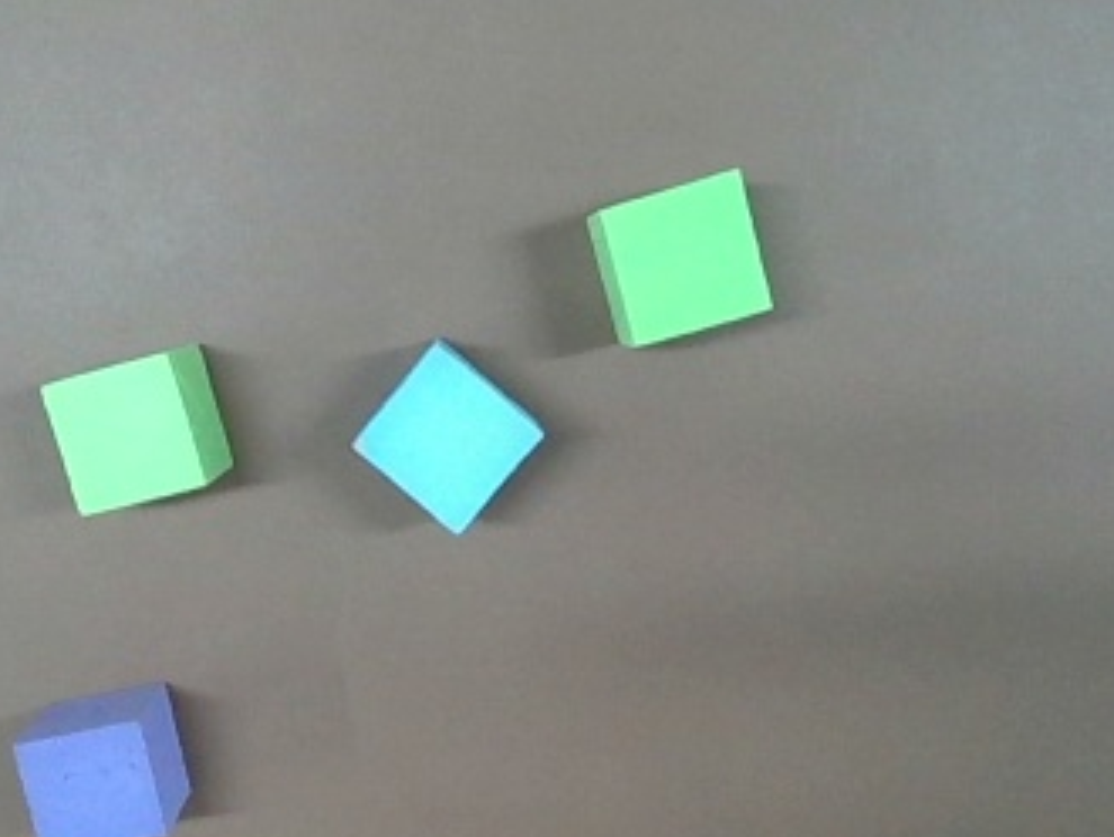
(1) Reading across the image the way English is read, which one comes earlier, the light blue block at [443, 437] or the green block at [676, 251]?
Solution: the light blue block
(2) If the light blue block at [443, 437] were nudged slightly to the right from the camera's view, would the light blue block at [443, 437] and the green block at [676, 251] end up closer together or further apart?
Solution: closer together
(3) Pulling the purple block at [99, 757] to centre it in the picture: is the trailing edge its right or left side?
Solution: left
